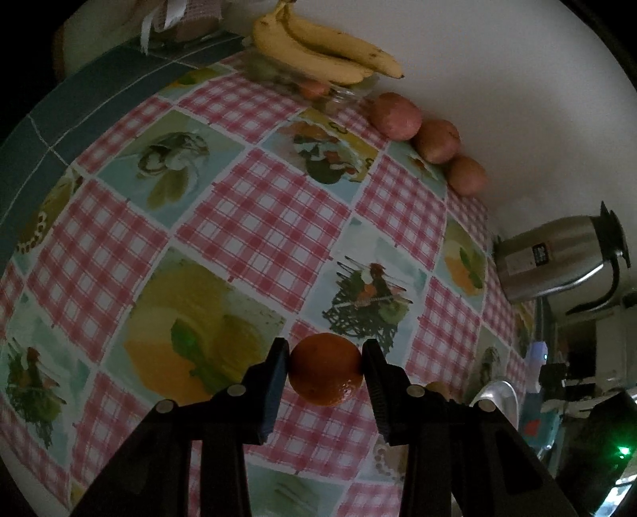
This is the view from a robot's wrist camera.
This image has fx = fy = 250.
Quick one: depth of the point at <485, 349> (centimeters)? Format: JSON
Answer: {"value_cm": 29.8}
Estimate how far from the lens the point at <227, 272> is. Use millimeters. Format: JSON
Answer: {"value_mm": 185}
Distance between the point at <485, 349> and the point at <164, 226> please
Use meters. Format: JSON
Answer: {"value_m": 0.425}
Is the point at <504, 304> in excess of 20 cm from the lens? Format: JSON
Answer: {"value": true}
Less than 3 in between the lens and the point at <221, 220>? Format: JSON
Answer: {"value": false}
